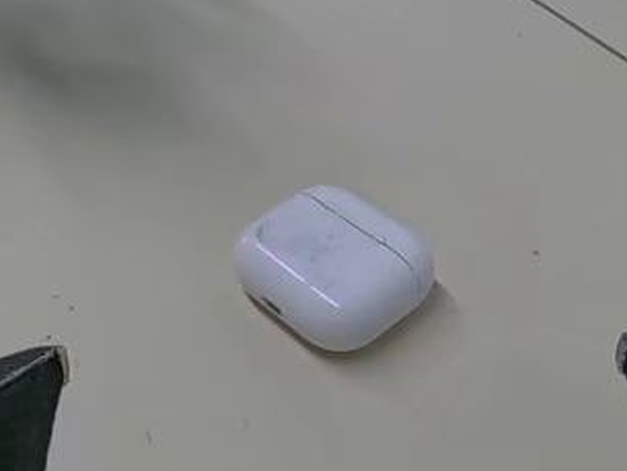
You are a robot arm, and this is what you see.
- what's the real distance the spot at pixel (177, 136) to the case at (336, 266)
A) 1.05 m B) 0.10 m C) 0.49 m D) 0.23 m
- B
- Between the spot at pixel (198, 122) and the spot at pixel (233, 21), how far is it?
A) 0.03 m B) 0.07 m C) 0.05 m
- B
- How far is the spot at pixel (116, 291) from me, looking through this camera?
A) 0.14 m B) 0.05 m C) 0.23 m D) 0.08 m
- C
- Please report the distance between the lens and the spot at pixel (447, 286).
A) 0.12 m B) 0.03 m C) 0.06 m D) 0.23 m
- D
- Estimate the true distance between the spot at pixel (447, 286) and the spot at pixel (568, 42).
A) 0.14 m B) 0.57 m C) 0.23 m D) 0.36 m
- A
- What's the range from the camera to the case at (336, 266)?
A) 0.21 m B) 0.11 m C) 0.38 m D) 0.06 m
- A
